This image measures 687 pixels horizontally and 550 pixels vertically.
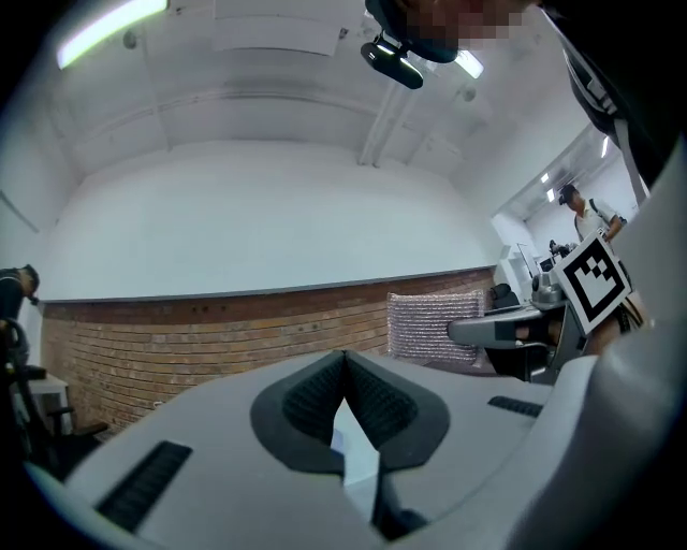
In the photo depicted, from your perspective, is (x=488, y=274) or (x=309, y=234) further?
(x=488, y=274)

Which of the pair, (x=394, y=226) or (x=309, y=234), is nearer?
(x=309, y=234)

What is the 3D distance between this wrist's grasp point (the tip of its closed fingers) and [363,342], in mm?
1013

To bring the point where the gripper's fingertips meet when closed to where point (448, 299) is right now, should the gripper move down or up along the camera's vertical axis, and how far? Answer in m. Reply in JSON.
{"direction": "up", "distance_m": 0.023}

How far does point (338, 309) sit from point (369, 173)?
4.986 ft

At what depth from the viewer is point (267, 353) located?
0.83m

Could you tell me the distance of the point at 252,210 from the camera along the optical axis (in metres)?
1.02

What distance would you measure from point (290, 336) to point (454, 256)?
5.560 ft

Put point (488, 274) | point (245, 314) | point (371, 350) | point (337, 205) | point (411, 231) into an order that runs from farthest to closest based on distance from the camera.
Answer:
point (488, 274) > point (411, 231) > point (337, 205) > point (371, 350) > point (245, 314)

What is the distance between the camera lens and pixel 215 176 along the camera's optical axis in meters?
1.03

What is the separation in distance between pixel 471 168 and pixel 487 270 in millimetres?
1790

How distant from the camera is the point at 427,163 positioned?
7.069ft

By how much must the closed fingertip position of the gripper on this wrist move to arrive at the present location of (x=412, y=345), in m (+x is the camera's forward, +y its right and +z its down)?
(0.065, 0.073, 0.033)

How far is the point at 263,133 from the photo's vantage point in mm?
1353

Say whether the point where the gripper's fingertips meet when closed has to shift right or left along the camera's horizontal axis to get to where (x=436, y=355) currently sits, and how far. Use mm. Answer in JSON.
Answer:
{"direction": "right", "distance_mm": 96}

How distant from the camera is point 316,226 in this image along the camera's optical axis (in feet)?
3.67

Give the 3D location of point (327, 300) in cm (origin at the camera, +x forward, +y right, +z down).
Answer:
(108.2, -11.1, 18.7)

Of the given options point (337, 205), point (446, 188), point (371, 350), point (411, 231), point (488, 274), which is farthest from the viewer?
point (446, 188)

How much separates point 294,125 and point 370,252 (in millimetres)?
1658

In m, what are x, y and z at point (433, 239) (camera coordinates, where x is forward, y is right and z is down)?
(1.496, 0.893, -0.339)

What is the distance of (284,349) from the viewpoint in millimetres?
870

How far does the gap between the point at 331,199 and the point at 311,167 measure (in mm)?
481

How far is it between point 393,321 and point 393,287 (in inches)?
45.28

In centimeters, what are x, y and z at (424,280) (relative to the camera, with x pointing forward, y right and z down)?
(143.2, 75.3, 7.8)

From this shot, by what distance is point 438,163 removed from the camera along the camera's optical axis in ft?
7.13

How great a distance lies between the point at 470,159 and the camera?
2.06 metres

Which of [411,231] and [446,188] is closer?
[411,231]
